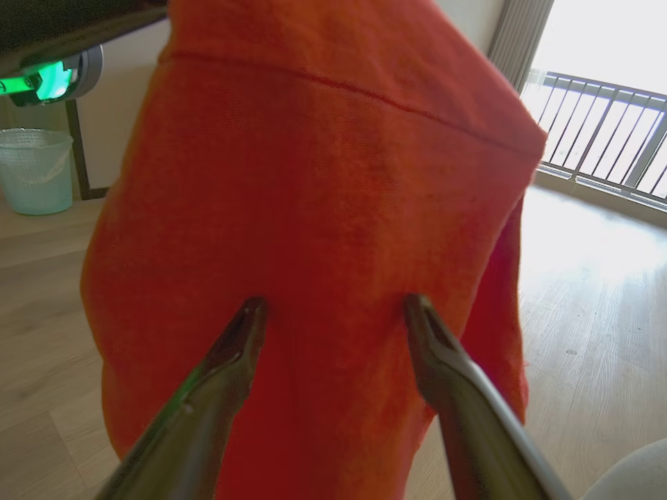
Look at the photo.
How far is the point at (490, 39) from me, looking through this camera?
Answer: Roughly 106.7 in
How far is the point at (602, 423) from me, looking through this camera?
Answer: Roughly 30.3 in
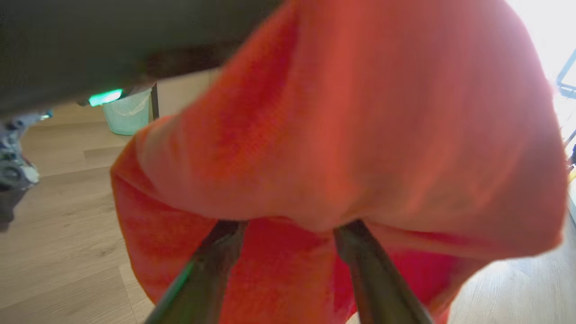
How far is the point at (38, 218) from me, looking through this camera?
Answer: Roughly 25.2 in
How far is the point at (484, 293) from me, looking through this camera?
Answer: Roughly 28.7 in
